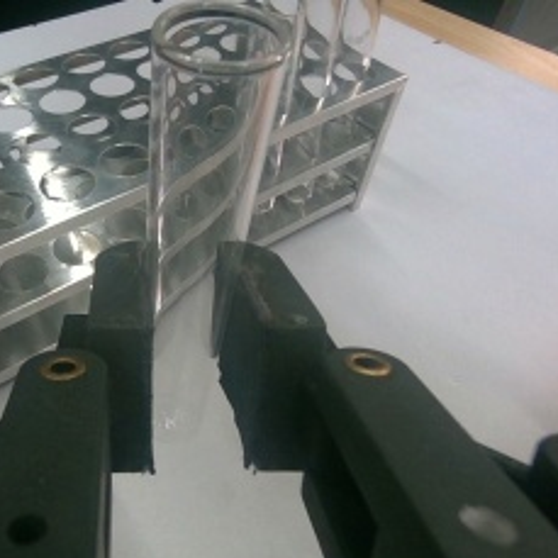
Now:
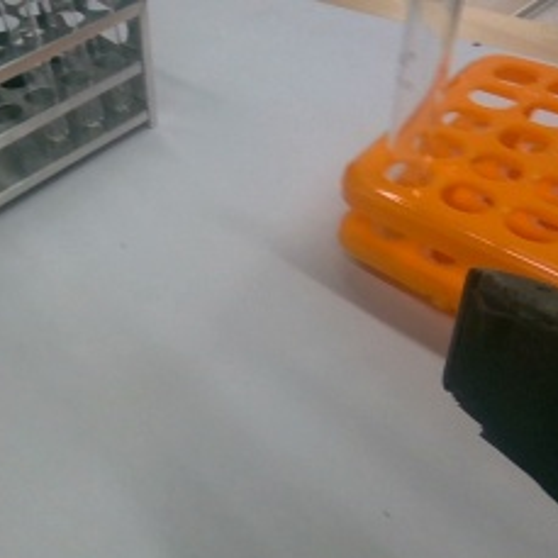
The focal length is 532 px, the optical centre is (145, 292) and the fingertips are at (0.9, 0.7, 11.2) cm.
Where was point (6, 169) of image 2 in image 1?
[204, 248]
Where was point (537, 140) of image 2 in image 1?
out of view
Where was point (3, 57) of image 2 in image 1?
[234, 124]
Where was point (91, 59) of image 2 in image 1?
[321, 133]
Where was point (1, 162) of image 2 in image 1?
[203, 240]
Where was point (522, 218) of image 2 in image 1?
out of view
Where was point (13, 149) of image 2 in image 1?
[213, 226]
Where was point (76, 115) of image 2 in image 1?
[286, 192]
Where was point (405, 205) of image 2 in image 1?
out of view
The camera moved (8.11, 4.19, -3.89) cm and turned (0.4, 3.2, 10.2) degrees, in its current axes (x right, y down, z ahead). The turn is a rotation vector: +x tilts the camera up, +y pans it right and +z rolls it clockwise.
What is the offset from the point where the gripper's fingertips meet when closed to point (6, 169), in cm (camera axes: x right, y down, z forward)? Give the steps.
In image 1: (204, 248)
Lens distortion: small
With the camera's turn undone = (204, 248) rotated by (-0.4, -3.2, -10.2) degrees = (166, 245)
Parallax in x = 166 − 6 = 160 px
Pixels from centre = 166 − 145 = 21 px
Depth = (focal length × move right − pixels from centre × move ahead) / parallax = (532 × 8.11 − 21 × (-3.89)) / 160 = (4314.52 − (-81.69)) / 160 = 4396.21 / 160 = 27.5 cm
Right of the camera = (x − centre x) × depth / focal length = (6 − 145) × 27.5 / 532 = -7.2 cm
Down from the camera = (y − centre y) × depth / focal length = (169 − 292) × 27.5 / 532 = -6.4 cm
From the fingertips = (right, down, depth) − fingertips = (-7.2, -6.4, 27.5) − (0.9, 0.7, 11.2) = (-8.1, -7.1, 16.3) cm
Between the fingers? no
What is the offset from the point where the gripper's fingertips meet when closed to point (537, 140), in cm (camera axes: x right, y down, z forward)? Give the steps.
In image 1: out of view, so can't triangulate
Depth by eye ≈ 20.8 cm
Right of the camera ≈ 15.5 cm
Down from the camera ≈ -6.0 cm
From the fingertips = (right, down, depth) − fingertips = (15.5, -6.0, 20.8) − (0.9, 0.7, 11.2) = (14.6, -6.7, 9.6) cm
Between the fingers? no
